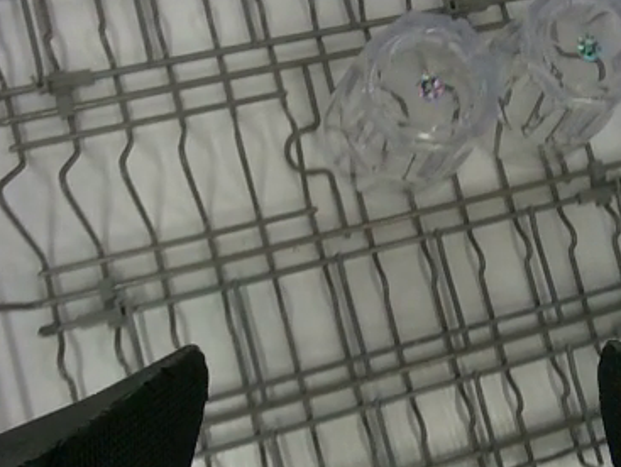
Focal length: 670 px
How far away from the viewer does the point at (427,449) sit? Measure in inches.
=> About 14.2 inches from the camera.
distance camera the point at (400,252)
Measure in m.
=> Maybe 0.380 meters.
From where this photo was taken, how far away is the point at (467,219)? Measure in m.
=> The camera is 0.381 meters from the point at (467,219).
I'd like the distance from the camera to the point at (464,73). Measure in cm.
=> Close to 30.1 centimeters.
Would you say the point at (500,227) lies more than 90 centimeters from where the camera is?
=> Nope
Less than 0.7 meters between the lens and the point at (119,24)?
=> Yep
